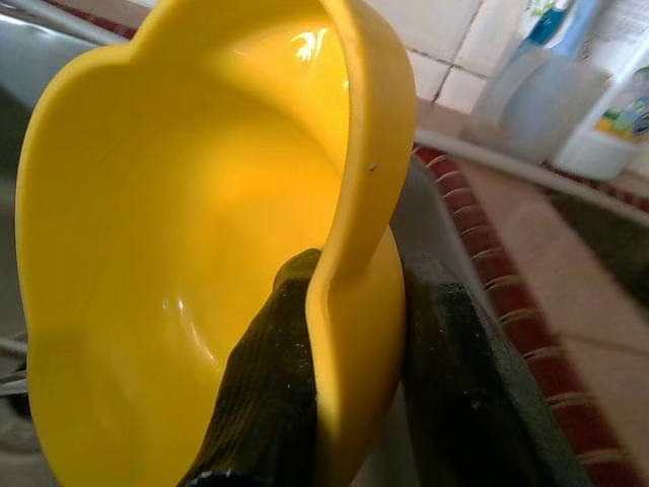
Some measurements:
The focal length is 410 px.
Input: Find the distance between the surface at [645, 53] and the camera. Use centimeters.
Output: 27.7 centimeters.
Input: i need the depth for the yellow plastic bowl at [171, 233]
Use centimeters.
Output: 14.3 centimeters.
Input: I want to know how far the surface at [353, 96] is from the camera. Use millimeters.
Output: 52 millimeters.
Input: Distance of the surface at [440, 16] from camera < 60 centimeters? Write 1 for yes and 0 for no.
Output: 1
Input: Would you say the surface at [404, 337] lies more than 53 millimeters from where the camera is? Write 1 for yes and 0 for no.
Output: 1
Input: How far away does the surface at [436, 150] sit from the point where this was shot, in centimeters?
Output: 27.6 centimeters.
